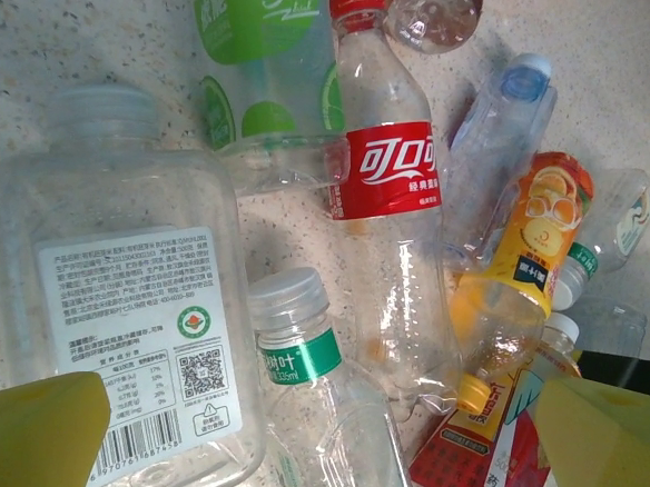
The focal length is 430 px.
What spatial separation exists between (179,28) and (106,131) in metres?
0.090

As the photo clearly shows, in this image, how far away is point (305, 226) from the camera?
0.257 meters

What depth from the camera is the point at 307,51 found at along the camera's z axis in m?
0.188

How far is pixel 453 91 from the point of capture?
334 mm

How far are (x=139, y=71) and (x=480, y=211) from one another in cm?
23.2

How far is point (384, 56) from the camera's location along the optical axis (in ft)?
0.768

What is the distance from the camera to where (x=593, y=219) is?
1.239 feet

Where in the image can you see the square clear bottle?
[126, 305]

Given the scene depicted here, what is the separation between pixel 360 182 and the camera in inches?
8.85

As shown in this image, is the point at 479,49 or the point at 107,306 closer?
the point at 107,306

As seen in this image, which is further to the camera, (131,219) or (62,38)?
(62,38)

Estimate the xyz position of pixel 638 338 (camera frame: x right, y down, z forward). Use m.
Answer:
(0.376, 0.114, 0.524)

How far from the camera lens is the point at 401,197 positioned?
22.3cm

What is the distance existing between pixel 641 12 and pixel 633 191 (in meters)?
0.306

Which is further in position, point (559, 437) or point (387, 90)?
point (387, 90)

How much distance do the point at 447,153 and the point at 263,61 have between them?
190 millimetres

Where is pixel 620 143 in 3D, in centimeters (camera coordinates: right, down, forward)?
(34.3, -11.6, 50.4)

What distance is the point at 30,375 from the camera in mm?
140
